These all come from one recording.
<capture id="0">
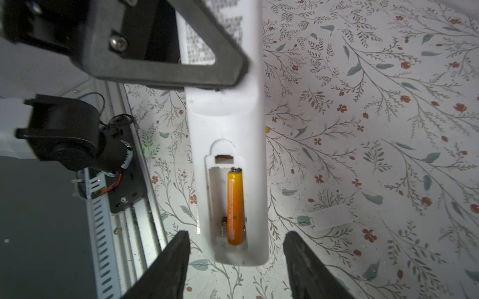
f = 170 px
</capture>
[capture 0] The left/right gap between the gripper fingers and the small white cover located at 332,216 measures 0.14 metres right.
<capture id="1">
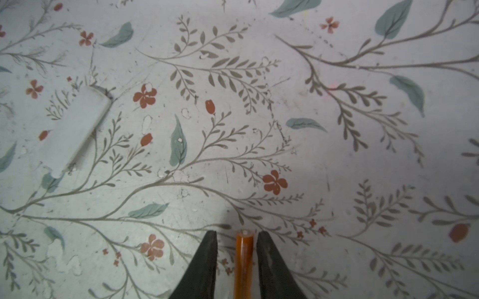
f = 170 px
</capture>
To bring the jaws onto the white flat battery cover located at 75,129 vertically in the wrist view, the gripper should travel 0.04 metres up.
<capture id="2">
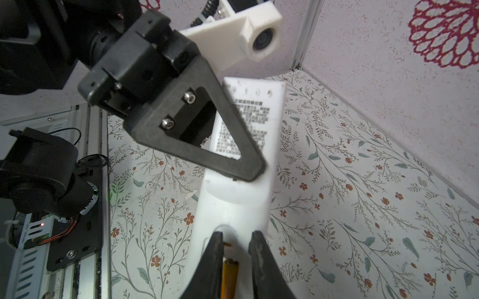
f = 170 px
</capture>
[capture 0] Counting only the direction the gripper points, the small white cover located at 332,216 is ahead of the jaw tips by 0.11 metres.
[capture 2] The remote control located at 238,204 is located 0.02 metres from the end effector's fingertips.
